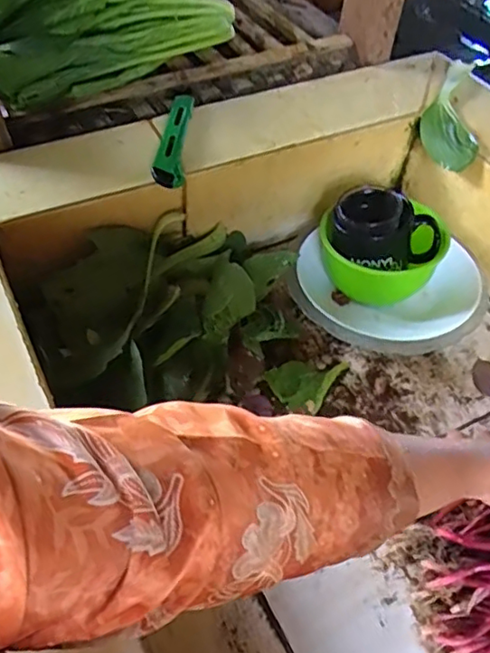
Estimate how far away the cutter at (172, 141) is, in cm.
61.0
